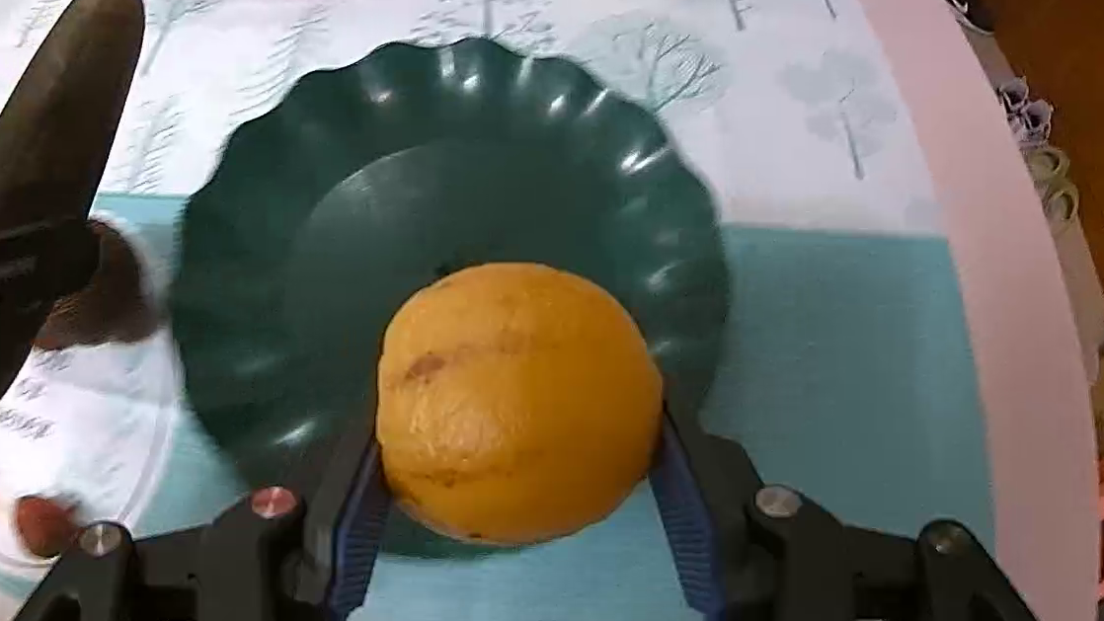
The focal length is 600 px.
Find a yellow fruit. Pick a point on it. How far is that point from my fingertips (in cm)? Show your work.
Where the fingertips would meet: at (527, 393), depth ≈ 12.9 cm
Yellow fruit: at (517, 384), depth ≈ 8.9 cm
Forward = object depth - fingertip depth = 8.9 - 12.9 = -4.0 cm
Right of the fingertips ≈ -0.2 cm
Down from the fingertips ≈ -1.3 cm
Total distance = sqrt(forward^2 + right^2 + down^2) = sqrt((-4.0)^2 + (-0.2)^2 + (-1.3)^2) = 4.2 cm
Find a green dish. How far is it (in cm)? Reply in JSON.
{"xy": [408, 166], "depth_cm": 28.3}
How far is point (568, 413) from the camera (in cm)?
8.9
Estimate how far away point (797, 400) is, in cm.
23.8
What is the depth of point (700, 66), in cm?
33.0
